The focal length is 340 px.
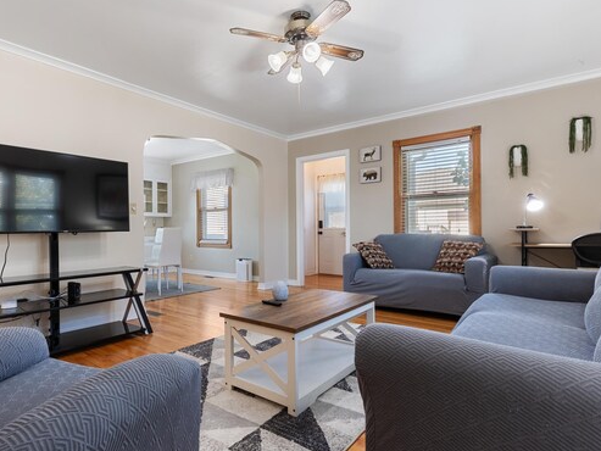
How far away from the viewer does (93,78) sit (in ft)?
10.5

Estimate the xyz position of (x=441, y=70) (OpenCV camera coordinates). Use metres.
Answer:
(1.40, -1.56, 3.59)

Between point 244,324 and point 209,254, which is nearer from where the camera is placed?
point 244,324

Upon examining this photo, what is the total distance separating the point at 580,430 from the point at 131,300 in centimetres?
331

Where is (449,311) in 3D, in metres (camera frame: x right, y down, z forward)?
(1.51, 0.89, 3.64)

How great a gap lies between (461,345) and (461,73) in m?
3.65

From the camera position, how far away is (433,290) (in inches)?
146

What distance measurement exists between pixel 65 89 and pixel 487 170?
15.5 ft

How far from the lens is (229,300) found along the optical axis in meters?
4.55

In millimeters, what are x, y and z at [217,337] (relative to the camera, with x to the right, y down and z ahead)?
(-761, 1013, 2982)

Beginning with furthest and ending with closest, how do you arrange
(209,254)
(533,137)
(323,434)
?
(209,254) > (533,137) > (323,434)

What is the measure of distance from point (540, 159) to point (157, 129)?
4361mm

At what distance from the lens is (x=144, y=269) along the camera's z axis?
3.17 meters

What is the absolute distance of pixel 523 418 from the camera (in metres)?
0.69

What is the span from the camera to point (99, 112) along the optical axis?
3.25 metres

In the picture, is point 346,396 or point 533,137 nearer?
point 346,396

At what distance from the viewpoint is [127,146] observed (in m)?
3.48

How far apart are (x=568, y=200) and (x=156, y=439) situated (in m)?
4.60

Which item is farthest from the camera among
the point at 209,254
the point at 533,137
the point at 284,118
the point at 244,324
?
the point at 209,254

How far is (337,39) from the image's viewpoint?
2940 mm

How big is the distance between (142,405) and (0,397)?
2.02ft

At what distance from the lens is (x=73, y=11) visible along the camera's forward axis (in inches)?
91.6

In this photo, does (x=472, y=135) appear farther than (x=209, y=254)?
No
